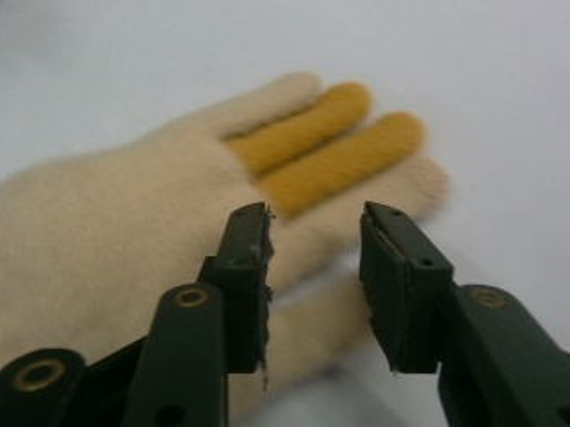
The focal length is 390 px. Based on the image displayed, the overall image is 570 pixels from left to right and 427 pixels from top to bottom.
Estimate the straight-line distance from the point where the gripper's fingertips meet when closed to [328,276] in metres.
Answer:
0.013

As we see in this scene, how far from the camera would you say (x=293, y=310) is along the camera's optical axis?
100 millimetres

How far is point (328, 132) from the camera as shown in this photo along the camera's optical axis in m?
0.138

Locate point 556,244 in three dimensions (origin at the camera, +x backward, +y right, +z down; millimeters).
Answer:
(-130, 91, 10)

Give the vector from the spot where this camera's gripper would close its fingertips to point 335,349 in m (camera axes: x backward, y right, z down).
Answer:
(-0.003, 0.007, 0.034)

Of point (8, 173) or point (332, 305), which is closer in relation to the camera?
point (332, 305)

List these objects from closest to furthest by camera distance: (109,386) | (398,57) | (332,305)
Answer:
(109,386) → (332,305) → (398,57)

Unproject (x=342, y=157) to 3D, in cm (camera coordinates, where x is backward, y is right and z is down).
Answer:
(-12.4, 1.9, -1.8)

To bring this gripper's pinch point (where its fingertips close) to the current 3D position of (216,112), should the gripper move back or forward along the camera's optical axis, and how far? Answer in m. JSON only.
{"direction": "forward", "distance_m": 0.026}

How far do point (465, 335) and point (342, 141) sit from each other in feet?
0.273

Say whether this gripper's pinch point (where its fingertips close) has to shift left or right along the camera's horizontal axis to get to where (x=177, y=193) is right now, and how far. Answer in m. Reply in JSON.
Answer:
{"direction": "left", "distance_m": 0.042}

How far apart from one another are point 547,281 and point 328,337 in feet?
0.248

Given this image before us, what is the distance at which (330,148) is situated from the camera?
0.129 metres

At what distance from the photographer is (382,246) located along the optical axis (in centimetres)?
8.3

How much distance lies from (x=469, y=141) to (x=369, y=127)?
0.136 feet

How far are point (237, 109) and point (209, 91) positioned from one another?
4.1cm

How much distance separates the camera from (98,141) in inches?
6.35

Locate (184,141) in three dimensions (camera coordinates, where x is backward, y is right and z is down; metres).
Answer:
(-0.132, -0.034, -0.025)

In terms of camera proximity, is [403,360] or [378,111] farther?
[378,111]

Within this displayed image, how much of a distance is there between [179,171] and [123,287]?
42mm

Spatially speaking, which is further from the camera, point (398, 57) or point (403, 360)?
point (398, 57)

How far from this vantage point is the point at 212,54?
7.25 inches

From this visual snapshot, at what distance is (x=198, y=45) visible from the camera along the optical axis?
18.8 cm

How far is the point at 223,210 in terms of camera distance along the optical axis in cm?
11.8

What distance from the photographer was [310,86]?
0.151m

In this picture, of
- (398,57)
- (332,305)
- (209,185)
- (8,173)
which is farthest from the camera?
(398,57)

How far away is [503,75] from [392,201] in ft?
0.319
